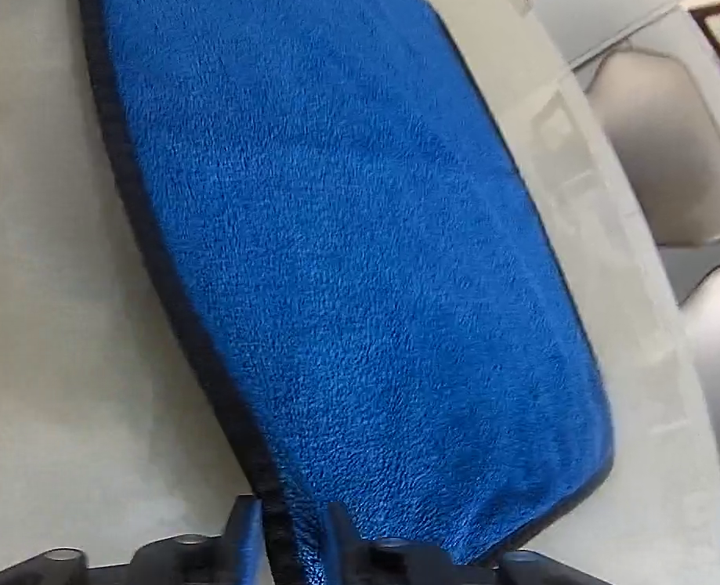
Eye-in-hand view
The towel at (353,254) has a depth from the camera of 21.4 cm.
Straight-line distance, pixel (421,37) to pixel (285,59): 14.3 cm.
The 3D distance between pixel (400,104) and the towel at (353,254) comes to 11.2 cm.
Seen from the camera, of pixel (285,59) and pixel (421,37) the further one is pixel (421,37).
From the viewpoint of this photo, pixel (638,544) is 30.6 cm away.
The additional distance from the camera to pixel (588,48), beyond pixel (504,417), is 113.0 cm.
